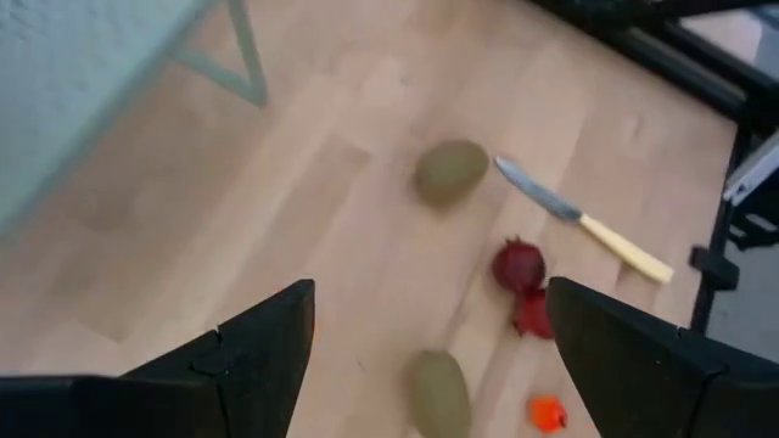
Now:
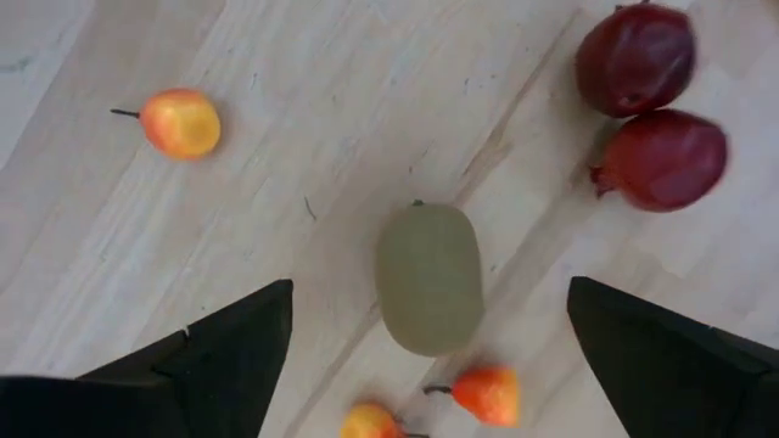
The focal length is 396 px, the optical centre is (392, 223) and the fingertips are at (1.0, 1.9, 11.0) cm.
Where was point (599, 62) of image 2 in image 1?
[502, 269]
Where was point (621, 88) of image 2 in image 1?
[516, 280]
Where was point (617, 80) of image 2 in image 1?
[513, 277]
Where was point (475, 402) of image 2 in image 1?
out of view
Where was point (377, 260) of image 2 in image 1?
[407, 390]
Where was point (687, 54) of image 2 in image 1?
[540, 263]
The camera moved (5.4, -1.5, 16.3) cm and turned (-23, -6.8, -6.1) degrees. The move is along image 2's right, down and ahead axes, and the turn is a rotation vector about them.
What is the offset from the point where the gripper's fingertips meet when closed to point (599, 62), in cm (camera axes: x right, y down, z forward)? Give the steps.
Match in image 1: (502, 269)
Lens distortion: small
With the camera's turn undone = (502, 269) rotated by (23, 6.8, 6.1) degrees = (562, 121)
Disparity in y = 121 − 62 = 59 px
Pixels from centre = 121 − 223 = -102 px
Depth = (focal length × move down − pixels from centre × move ahead) ÷ disparity = (396 × (-1.5) − (-102) × 16.3) ÷ 59 = (-594 − (-1662.6)) ÷ 59 = 1068.6 ÷ 59 = 18.1 cm
Right of the camera = (x − centre x) × depth ÷ focal length = (599 − 392) × 18.1 ÷ 396 = 9.5 cm
Down from the camera = (y − centre y) × depth ÷ focal length = (62 − 223) × 18.1 ÷ 396 = -7.4 cm
Offset = (right, down, depth) − fingertips = (9.5, -7.4, 18.1) − (1.0, 1.9, 11.0) = (8.5, -9.3, 7.1) cm
If I closed now, would that point be between the fingertips? no
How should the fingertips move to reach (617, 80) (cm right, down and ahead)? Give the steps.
Match in image 1: (513, 277)
Lens distortion: too large to triangulate
Depth ≈ 17.1 cm
Right of the camera ≈ 9.9 cm
Down from the camera ≈ -6.2 cm
Offset = (right, down, depth) − fingertips = (9.9, -6.2, 17.1) − (1.0, 1.9, 11.0) = (8.9, -8.1, 6.1) cm
If I closed now, would that point be between the fingertips? no
